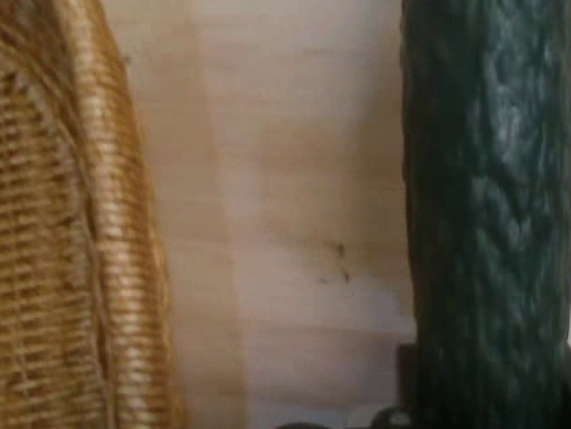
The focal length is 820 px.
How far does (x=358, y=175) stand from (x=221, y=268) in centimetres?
5.1

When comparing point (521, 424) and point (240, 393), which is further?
point (240, 393)

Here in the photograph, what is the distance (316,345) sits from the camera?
0.243 meters

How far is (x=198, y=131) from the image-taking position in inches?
10.21

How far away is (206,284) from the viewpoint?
253 mm

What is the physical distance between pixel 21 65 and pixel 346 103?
102 mm

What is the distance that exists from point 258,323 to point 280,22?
9.3 cm

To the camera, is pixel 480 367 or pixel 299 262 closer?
pixel 480 367

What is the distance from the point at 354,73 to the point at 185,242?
7.3 cm

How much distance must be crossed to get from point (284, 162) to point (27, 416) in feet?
0.357

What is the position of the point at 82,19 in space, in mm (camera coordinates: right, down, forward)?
(-50, -48, 209)

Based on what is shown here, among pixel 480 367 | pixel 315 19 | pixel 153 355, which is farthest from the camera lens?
pixel 315 19

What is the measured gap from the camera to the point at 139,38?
10.54 inches

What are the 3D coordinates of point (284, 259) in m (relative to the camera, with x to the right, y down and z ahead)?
(0.000, 0.014, 0.248)

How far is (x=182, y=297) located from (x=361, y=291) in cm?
5.6

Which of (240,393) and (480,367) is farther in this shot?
(240,393)

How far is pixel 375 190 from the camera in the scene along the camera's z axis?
0.244 m

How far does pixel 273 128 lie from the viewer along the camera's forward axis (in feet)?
0.833

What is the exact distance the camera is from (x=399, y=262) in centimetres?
23.9

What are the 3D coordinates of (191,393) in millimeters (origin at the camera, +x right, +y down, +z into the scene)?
(-29, 55, 251)

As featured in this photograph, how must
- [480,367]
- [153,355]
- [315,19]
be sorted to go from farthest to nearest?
[315,19], [153,355], [480,367]

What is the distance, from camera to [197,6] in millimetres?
265

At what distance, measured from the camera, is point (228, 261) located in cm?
25.2
